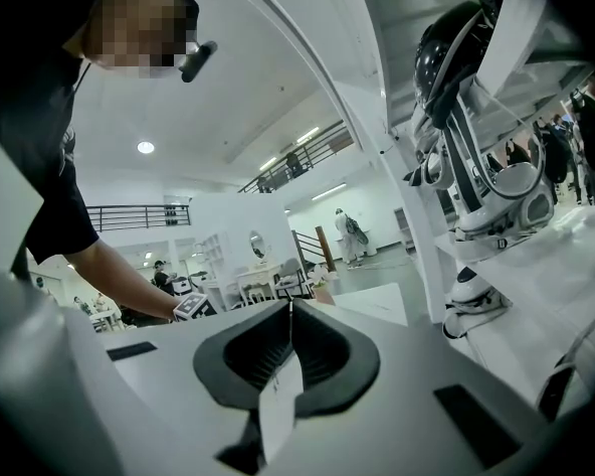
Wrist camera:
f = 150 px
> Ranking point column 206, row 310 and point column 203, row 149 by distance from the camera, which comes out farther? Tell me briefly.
Farther: point column 203, row 149
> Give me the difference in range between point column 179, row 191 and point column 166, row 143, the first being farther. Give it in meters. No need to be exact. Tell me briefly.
It's 1.4m farther away.
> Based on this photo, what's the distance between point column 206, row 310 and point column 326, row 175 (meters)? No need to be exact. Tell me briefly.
Straight line: 4.2m.
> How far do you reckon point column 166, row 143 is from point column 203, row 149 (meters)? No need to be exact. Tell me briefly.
approx 1.6m
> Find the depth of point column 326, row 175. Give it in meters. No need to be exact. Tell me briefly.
Its depth is about 3.9m.
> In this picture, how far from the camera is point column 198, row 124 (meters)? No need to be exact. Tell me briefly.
Maybe 3.9m.
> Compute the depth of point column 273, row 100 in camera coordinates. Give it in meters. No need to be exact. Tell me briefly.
Its depth is about 4.1m.
